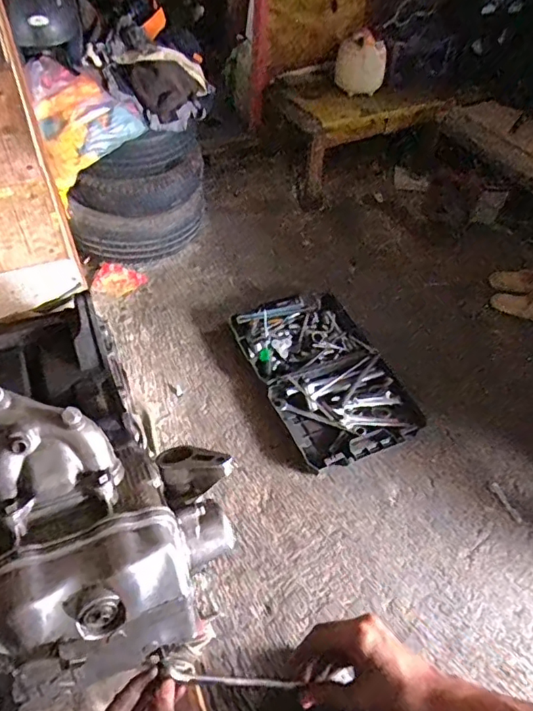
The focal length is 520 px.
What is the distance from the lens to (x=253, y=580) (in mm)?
1299

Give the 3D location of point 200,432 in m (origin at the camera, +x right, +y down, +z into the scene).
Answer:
(-0.196, 0.228, 1.533)

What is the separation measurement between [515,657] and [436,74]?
7.185ft

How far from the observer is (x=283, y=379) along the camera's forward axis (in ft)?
5.275

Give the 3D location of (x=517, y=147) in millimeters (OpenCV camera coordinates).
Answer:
(983, -814, 2028)

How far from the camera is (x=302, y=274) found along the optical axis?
195.4cm

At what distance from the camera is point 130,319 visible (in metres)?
1.772

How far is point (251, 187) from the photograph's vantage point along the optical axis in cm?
231.5

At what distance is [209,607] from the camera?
4.063 ft

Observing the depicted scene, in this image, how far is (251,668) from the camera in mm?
1183

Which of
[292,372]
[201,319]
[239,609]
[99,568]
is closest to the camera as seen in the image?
[99,568]

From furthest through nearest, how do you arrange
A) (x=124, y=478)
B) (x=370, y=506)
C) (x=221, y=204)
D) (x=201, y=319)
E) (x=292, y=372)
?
(x=221, y=204)
(x=201, y=319)
(x=292, y=372)
(x=370, y=506)
(x=124, y=478)

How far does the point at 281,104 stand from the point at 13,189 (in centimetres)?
157.6

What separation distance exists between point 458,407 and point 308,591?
735 millimetres

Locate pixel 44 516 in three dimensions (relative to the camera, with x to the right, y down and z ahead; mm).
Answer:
(-183, 133, 427)

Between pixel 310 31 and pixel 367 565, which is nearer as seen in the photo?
pixel 367 565

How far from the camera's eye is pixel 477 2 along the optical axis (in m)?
1.952

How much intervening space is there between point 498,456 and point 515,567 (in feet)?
1.049

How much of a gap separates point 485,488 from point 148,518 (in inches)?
52.09

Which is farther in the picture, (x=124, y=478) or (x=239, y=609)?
(x=239, y=609)

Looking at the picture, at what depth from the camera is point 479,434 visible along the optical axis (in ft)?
5.213

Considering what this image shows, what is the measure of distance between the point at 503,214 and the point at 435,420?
1107 millimetres
